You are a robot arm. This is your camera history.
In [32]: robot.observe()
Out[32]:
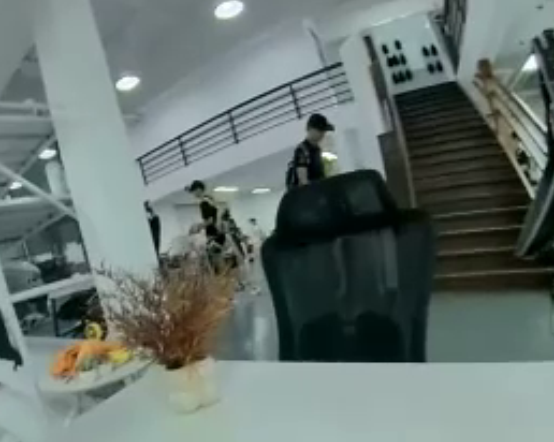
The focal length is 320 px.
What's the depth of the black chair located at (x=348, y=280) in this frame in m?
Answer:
The black chair located at (x=348, y=280) sits 0.97m from the camera.
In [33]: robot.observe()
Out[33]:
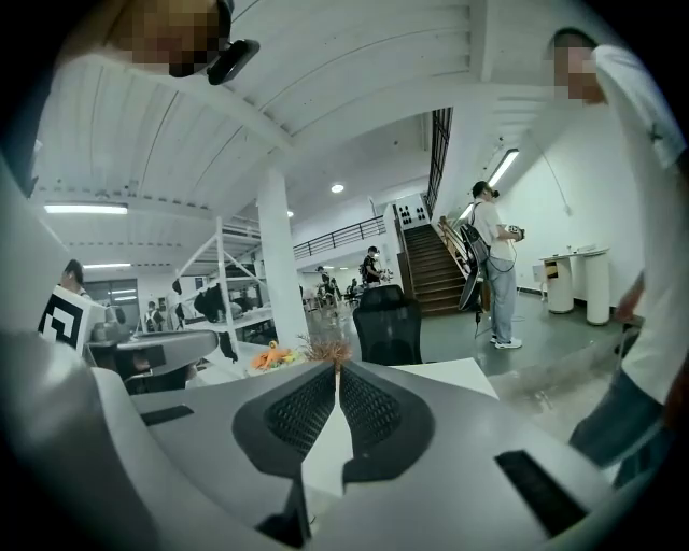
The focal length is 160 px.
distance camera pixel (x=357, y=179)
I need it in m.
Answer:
Measured from the camera, pixel (x=357, y=179) is 6.01m away.
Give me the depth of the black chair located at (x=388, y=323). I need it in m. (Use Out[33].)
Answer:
In camera coordinates, the black chair located at (x=388, y=323) has a depth of 1.13m.
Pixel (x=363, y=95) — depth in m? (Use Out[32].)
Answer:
From the look of it, pixel (x=363, y=95) is 3.09m from the camera.
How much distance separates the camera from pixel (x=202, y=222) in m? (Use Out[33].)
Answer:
The camera depth at pixel (x=202, y=222) is 2.13m.
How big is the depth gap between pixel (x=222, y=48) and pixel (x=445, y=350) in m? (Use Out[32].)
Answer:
Relative to pixel (x=445, y=350), pixel (x=222, y=48) is further back by 5.21m.
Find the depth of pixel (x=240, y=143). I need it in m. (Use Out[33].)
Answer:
Along the camera's viewing axis, pixel (x=240, y=143) is 1.25m out.
